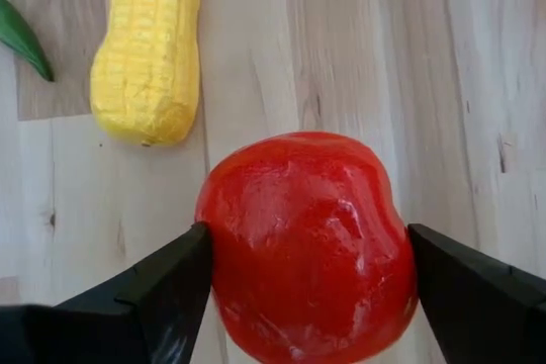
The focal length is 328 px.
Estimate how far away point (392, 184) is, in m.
0.15
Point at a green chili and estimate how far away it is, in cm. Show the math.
Pixel: (7, 35)
Opposite edges: (4, 42), (23, 18)
Size in the image = √((23 - 4)² + (42 - 18)²) = 31 px
Real size ≈ 1.4 cm
Distance = focal length × real size / size in the image = 328 × 1.4 / 31 = 14.8 cm
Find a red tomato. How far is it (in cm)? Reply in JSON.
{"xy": [306, 248], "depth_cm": 8.7}
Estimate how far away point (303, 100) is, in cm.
14.8
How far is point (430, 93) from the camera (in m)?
0.15
